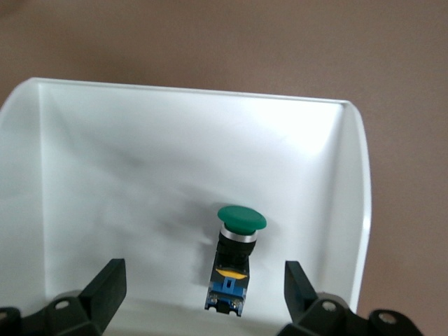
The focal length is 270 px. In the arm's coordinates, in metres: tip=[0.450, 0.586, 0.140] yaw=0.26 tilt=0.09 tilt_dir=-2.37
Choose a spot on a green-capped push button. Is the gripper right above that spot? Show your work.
Green-capped push button: at (243, 220)
Where the gripper would land: (219, 223)
Gap right in the picture ≈ 0.022 m
Gap up in the picture ≈ 0.011 m
Picture right, in the arm's axes = (cos(yaw), sin(yaw)) = (cos(0.26), sin(0.26)) = (0.966, 0.257)
Picture up, in the arm's axes = (-sin(yaw), cos(yaw)) = (-0.257, 0.966)
Move = gap right × picture right + gap up × picture up = 0.022 × (0.966, 0.257) + 0.011 × (-0.257, 0.966) = (0.018, 0.016) m
New position = tip + move = (0.450, 0.586) + (0.018, 0.016) = (0.468, 0.602) m
Distance to move = √(0.018² + 0.016²) = 0.024 m
Lined up (within 0.02 m)? 0.024 ≥ 0.02, so no
